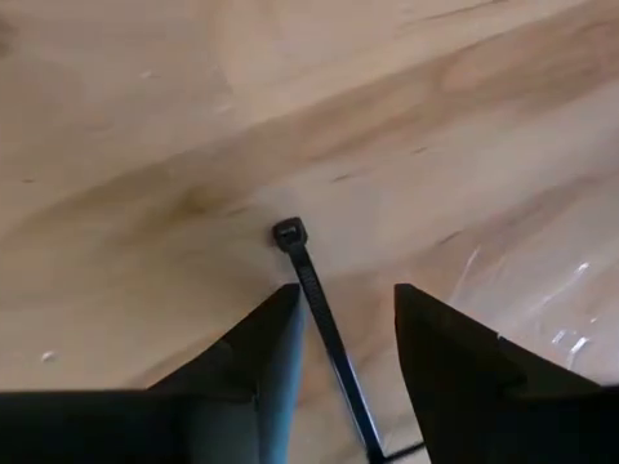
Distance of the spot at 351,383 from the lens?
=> Approximately 11.0 cm.
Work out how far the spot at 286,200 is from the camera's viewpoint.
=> It's 10.5 cm away.
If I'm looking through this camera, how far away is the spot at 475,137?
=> Looks like 12.2 cm.
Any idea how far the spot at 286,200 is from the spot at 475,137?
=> Around 6.1 cm, point to point.
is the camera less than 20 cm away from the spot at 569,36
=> Yes
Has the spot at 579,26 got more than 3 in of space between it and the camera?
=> Yes
